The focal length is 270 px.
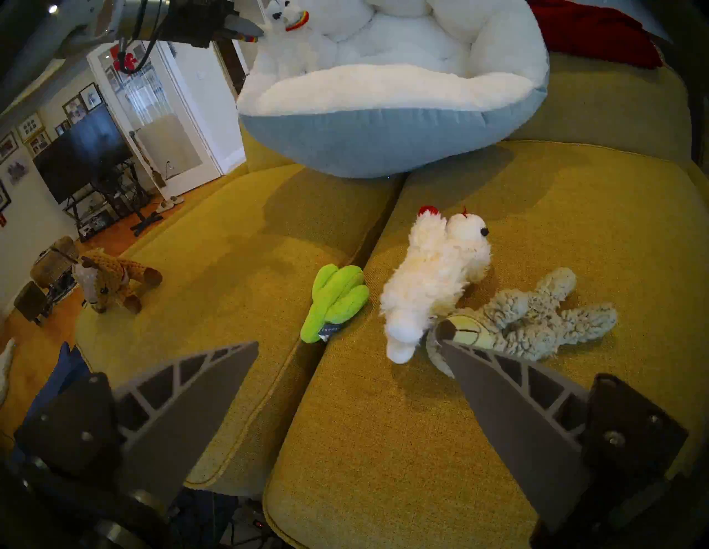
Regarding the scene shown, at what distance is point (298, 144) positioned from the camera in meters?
0.374

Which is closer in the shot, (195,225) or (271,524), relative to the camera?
(271,524)

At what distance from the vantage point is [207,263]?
16.76 inches

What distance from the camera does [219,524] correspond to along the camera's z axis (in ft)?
2.008

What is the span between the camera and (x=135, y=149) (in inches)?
108.71

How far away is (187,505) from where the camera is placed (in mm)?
685

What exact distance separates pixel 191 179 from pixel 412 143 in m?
3.680

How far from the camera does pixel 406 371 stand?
229mm

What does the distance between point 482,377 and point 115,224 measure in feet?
15.466

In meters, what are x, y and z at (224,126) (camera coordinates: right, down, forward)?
(-1.598, -1.847, 3.201)

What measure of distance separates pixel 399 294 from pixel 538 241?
198 mm

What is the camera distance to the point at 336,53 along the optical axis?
505mm

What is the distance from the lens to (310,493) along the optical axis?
0.196 meters

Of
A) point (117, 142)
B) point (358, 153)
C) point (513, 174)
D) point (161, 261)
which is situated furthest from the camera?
point (117, 142)

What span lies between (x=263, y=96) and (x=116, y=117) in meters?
3.579

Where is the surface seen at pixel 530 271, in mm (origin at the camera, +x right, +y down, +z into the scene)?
(183, -1, 259)

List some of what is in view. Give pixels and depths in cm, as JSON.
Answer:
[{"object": "shaggy grey-beige plush", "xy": [533, 314], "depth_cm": 19.2}, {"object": "lime-green cactus", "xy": [337, 297], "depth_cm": 30.5}, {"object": "fluffy white plush", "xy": [433, 276], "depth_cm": 21.5}, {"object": "brown knitted reindeer", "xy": [111, 280], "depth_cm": 32.8}]

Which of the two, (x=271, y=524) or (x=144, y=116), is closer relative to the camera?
(x=271, y=524)
